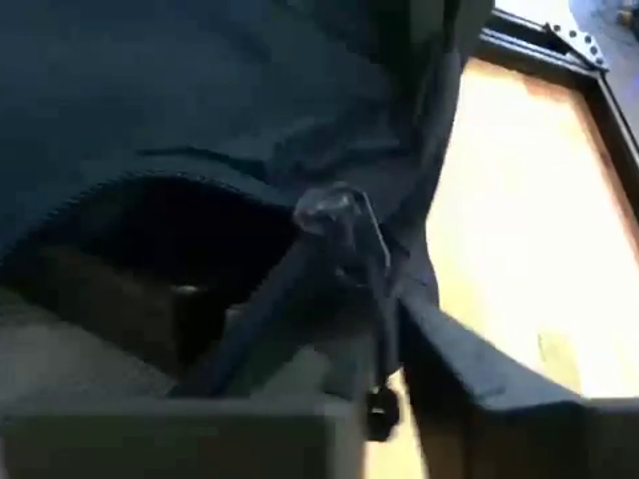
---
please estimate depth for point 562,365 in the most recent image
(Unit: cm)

The camera is 25.4 cm from point 562,365 in the most recent image.

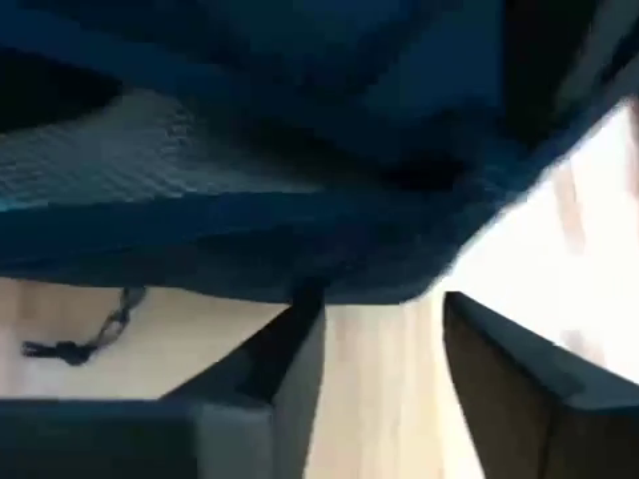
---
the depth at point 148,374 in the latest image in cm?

The depth is 18.6 cm.

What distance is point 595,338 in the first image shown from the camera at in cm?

The camera is 27.1 cm from point 595,338 in the first image shown.

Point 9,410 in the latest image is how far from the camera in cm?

3.6 cm, roughly.

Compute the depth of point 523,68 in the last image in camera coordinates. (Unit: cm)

The depth is 9.8 cm.

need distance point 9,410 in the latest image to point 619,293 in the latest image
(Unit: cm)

approx 35.8 cm

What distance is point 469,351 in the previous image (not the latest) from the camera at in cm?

Point 469,351 in the previous image (not the latest) sits about 7.0 cm away.

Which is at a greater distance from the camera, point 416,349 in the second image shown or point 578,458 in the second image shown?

Point 416,349 in the second image shown, by depth.

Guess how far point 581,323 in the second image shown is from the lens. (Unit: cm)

The camera is 27.5 cm from point 581,323 in the second image shown.

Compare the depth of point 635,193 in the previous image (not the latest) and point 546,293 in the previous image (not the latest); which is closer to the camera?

Point 546,293 in the previous image (not the latest), I think.

